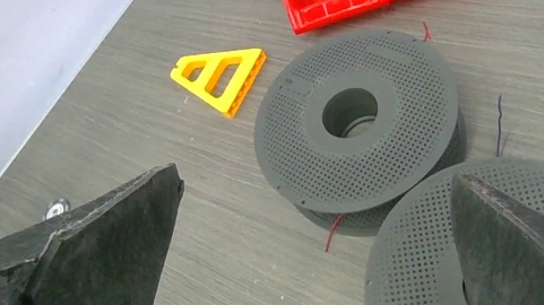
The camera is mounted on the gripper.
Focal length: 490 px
The dark grey disc spool located at x=347, y=99, left of the hand or right of it?

right

how much further does the gripper need to advance to be level with the dark grey disc spool located at x=347, y=99
In cm, please.

roughly 24.6 cm

